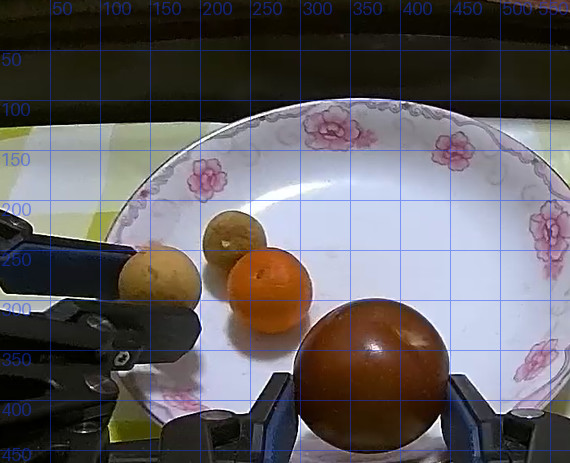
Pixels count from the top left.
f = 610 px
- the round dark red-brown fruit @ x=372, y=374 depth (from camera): 0.13 metres
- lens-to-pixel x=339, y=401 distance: 0.13 metres
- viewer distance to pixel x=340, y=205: 0.26 metres
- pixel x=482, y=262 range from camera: 0.23 metres
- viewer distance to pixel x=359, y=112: 0.27 metres
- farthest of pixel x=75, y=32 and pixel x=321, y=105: pixel x=75, y=32
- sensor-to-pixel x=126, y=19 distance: 0.32 metres
